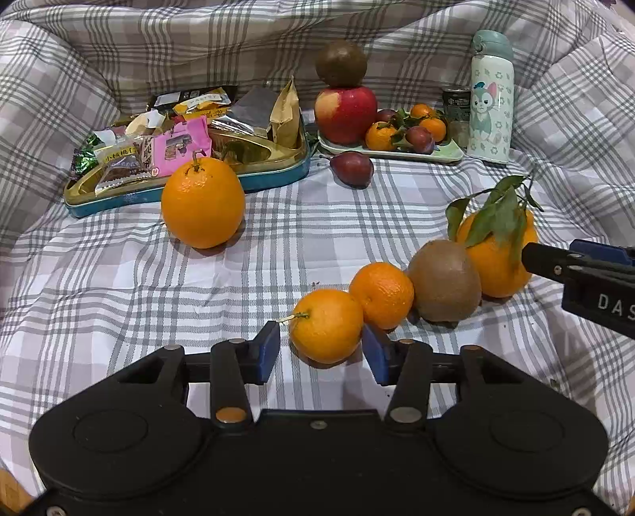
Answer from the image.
**If depth keying removed only the more distant of the brown round fruit at x=341, y=64 and the kiwi, would the kiwi disappear from the picture?**
No.

**Suppose the picture is reflected across a vertical line. Would the apple then sit to the left or right of the thermos bottle at x=491, y=99?**
Right.

**Measuring each object's horizontal distance from the right edge of the image, which is closer, the thermos bottle at x=491, y=99 or the apple?**
The thermos bottle.

**Someone says the kiwi is nearer to the camera than the thermos bottle at x=491, y=99. Are they right?**
Yes.

**Does a push to the left in the image carry the small mandarin at x=326, y=325 toward or away from the large orange at x=202, y=202?**
Toward.

